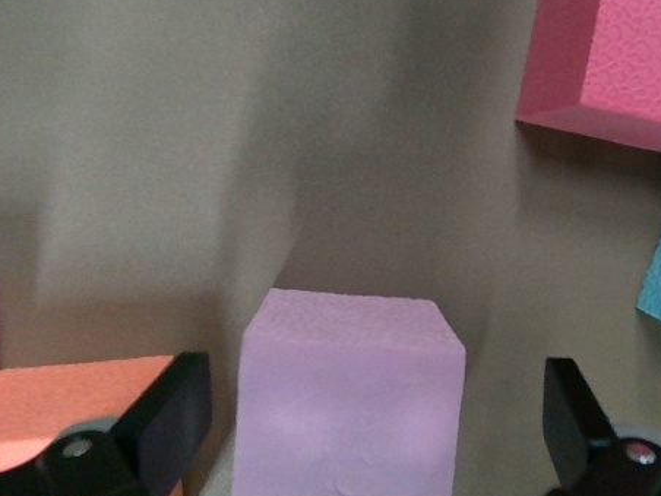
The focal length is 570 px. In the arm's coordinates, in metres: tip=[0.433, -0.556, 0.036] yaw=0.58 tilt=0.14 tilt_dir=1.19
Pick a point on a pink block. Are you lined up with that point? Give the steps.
Pink block: at (351, 407)
Spot straight below the gripper: (378, 387)
Gap right in the picture ~ -0.008 m
Gap up in the picture ~ 0.000 m
Picture right, in the arm's axes = (cos(yaw), sin(yaw)) = (cos(0.58), sin(0.58)) = (0.836, 0.548)
Picture up, in the arm's axes = (-sin(yaw), cos(yaw)) = (-0.548, 0.836)
Move = gap right * picture right + gap up * picture up = -0.008 * (0.836, 0.548) + 0.000 * (-0.548, 0.836) = (-0.007, -0.004) m
New position = tip + move = (0.433, -0.556) + (-0.007, -0.004) = (0.426, -0.560) m
Length of the move = sqrt((-0.007)**2 + (-0.004)**2) = 0.008 m
Lined up (within 0.02 m)? 0.008 < 0.02, so yes
